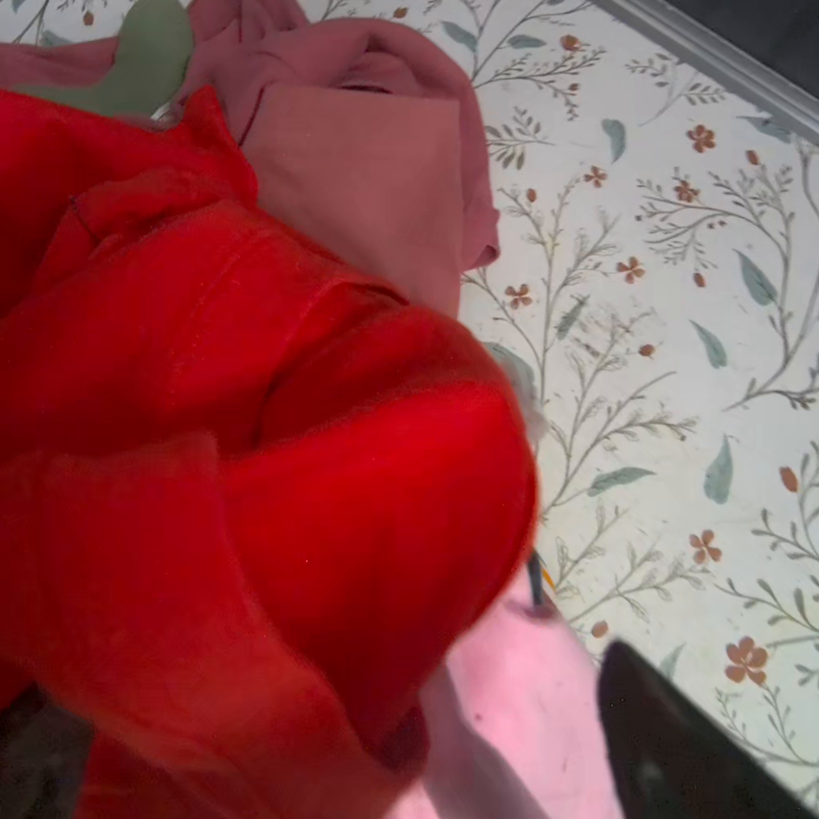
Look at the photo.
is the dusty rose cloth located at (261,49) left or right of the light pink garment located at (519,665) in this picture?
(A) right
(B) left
B
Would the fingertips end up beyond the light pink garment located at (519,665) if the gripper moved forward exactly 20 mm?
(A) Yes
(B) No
B
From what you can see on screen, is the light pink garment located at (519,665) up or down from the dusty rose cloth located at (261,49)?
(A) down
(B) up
A
